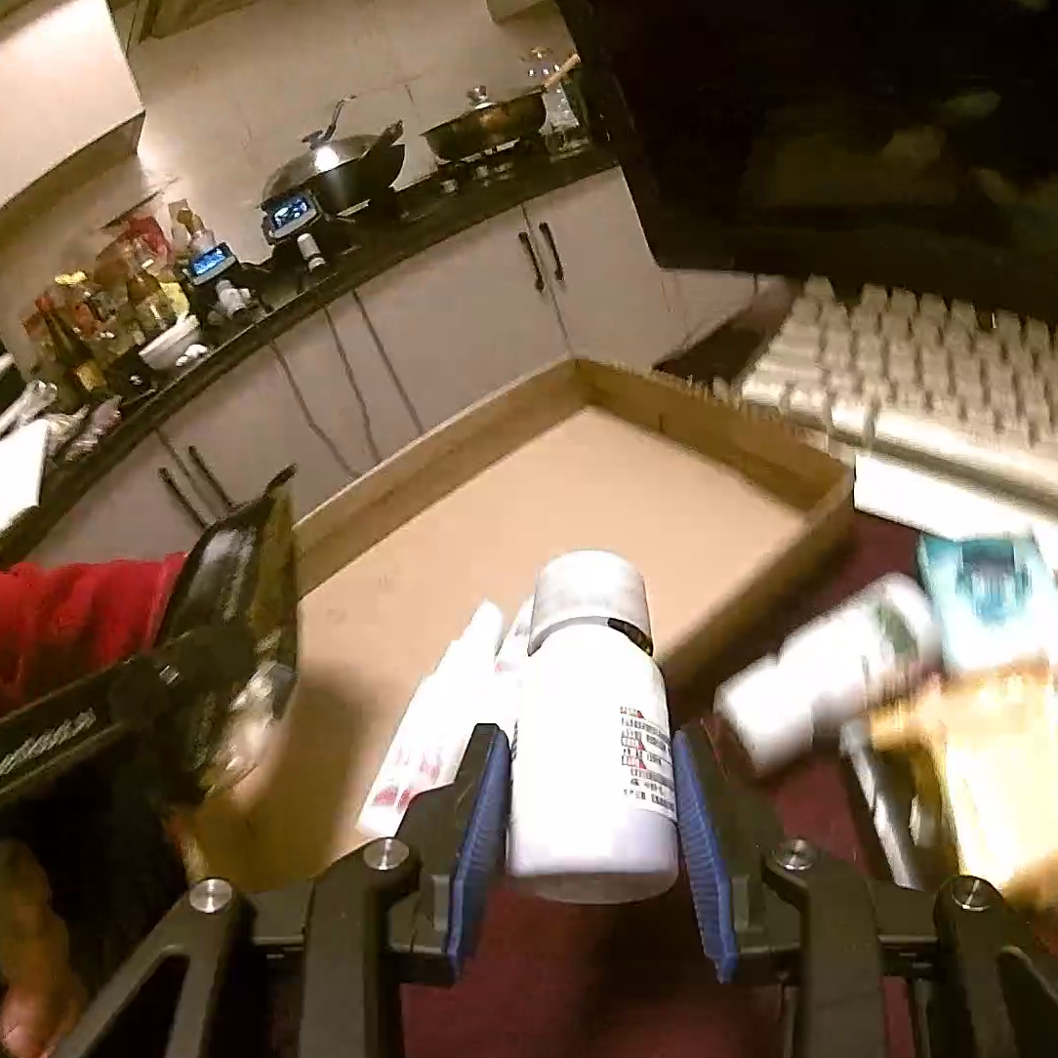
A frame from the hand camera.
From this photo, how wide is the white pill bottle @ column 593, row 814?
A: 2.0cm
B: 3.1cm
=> B
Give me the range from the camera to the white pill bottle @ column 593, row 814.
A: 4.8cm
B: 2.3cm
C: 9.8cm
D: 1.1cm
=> C
